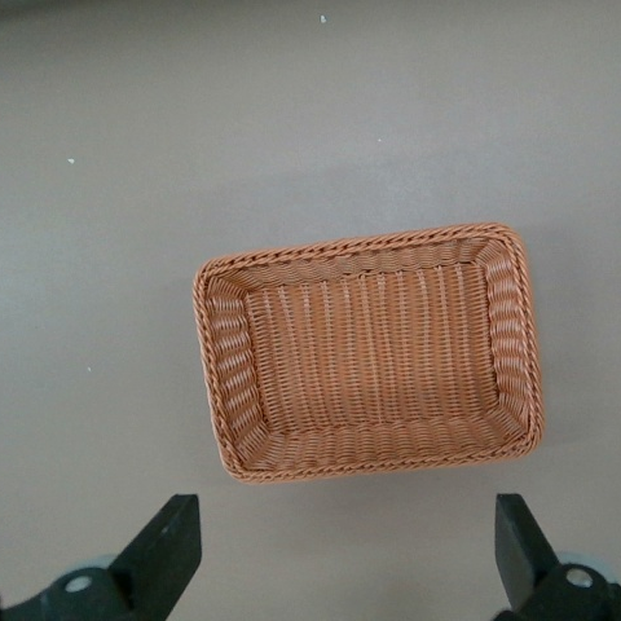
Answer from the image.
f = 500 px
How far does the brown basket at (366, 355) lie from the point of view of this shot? 57.5 centimetres.
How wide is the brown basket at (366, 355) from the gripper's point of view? 34.2 centimetres.
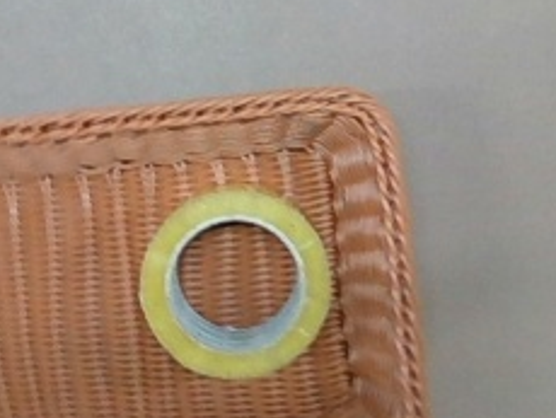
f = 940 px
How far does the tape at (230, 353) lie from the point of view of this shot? 55.8 centimetres.
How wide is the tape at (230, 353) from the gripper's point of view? 11.3 centimetres.
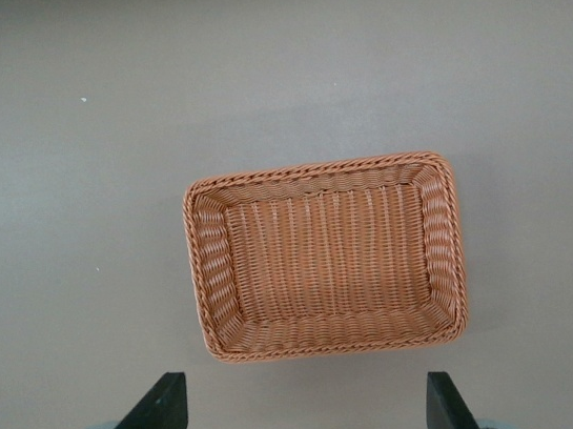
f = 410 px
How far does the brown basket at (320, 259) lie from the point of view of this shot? 57.4 centimetres.
